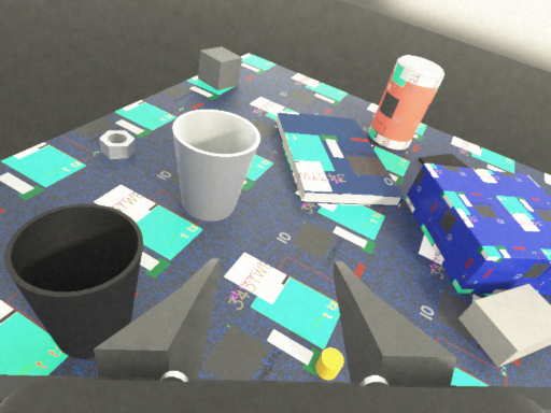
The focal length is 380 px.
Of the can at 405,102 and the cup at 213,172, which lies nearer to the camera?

The cup

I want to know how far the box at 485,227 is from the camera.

38.0 cm

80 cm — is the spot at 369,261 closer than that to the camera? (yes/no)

Yes

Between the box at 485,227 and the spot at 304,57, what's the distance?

256.3 cm

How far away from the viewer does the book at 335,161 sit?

49.1 cm

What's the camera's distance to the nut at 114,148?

42.2 cm

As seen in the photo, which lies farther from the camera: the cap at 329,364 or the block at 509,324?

The block

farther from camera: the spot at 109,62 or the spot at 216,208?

The spot at 109,62

